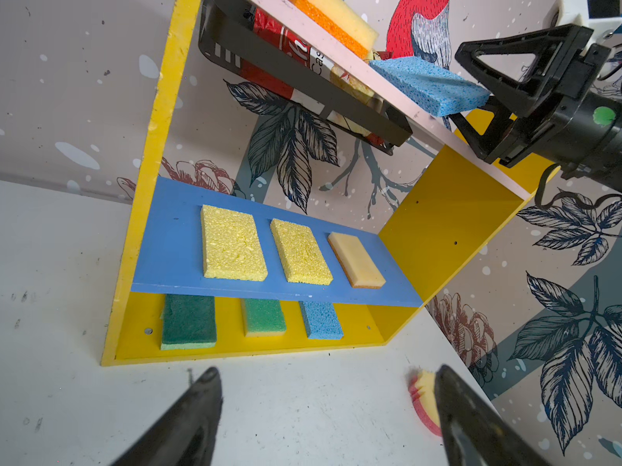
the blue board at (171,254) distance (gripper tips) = 28 cm
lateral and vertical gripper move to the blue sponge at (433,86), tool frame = 11 cm right, 9 cm up
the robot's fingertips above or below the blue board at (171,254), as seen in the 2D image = below
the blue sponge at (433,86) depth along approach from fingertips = 24 cm
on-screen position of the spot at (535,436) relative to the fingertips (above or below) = below
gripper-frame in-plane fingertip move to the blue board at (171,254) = 18 cm left, 8 cm down
